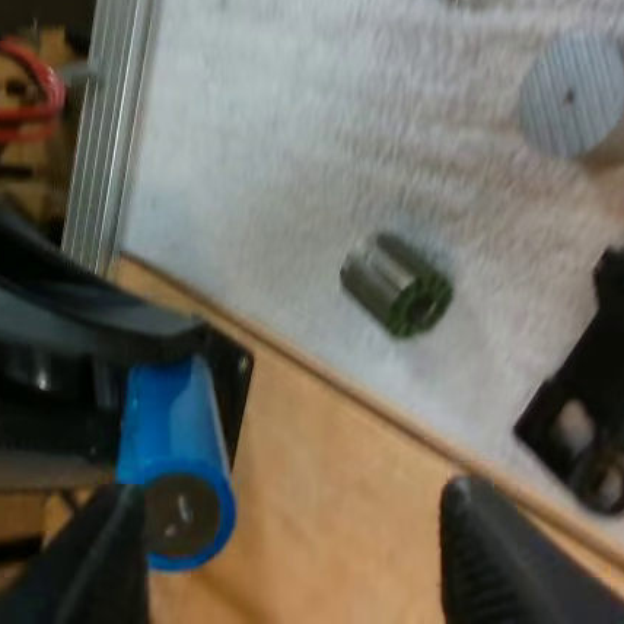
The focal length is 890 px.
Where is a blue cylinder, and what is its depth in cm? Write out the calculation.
Location: (171, 455)
Edge pixels: (116, 476), (227, 456)
Size in the image = sqrt((227 - 116)**2 + (476 - 456)**2) = 113 px
Actual size ~ 1.7 cm
Depth = focal length * actual size / size in the image = 890 * 1.7 / 113 = 13.4 cm
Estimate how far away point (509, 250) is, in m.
0.402
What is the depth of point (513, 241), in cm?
40.1
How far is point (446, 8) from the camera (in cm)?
43.9
